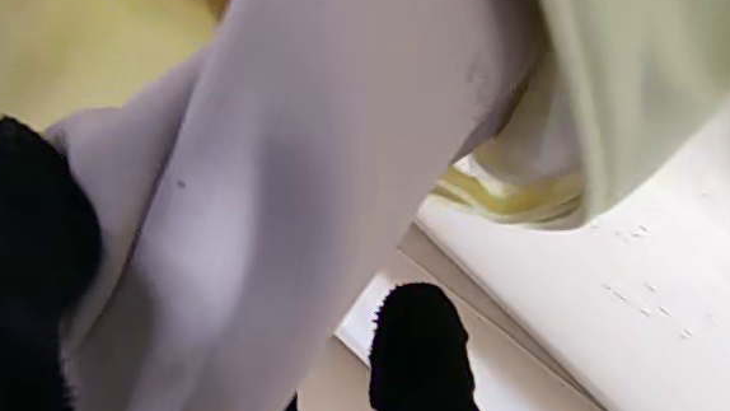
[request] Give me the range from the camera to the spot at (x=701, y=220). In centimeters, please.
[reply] 20.4 centimeters
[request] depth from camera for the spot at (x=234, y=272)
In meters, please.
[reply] 0.087 meters
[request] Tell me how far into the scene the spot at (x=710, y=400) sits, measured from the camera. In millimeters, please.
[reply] 279 millimeters
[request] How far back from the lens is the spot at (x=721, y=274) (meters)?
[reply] 0.214 meters
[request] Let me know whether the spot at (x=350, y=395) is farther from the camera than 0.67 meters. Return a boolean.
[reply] false
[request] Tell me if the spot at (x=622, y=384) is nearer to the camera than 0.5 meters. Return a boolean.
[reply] true
